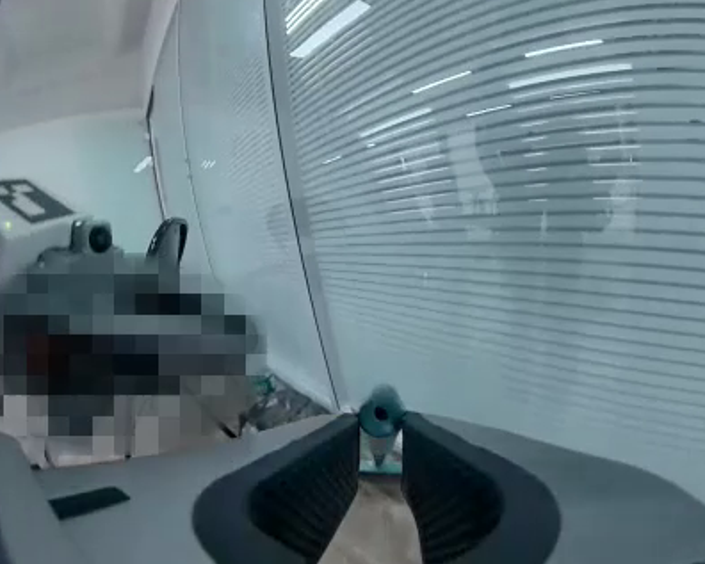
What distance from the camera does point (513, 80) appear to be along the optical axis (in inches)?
12.20

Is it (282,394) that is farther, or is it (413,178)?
(282,394)

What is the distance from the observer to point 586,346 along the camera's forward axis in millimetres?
334

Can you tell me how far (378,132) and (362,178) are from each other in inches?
4.47

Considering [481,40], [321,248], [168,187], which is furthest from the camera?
[168,187]

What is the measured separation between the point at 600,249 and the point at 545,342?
18.4 cm

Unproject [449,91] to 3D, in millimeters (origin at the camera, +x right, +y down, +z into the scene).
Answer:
(161, -335, 392)

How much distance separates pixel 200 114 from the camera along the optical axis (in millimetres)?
1241

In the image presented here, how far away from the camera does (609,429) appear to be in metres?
0.32

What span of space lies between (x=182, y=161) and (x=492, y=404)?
7.199 feet

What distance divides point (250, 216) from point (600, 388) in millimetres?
1196

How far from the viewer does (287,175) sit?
0.79 metres

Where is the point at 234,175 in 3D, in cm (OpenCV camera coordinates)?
(-51.3, -45.3, 108.0)

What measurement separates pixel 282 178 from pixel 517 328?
30.02 inches

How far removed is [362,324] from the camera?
753 mm

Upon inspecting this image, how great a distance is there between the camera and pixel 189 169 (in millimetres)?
1583

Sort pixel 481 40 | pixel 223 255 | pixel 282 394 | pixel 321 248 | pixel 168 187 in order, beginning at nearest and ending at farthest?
pixel 481 40 < pixel 321 248 < pixel 282 394 < pixel 223 255 < pixel 168 187

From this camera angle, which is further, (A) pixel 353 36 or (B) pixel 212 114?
(B) pixel 212 114

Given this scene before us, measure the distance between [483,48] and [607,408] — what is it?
2.121ft

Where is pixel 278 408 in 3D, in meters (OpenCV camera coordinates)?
(-0.270, 0.449, 0.908)

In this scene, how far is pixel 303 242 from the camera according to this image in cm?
83.4

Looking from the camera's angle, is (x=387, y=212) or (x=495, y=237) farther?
(x=387, y=212)

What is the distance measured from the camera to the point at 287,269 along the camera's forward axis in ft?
3.11
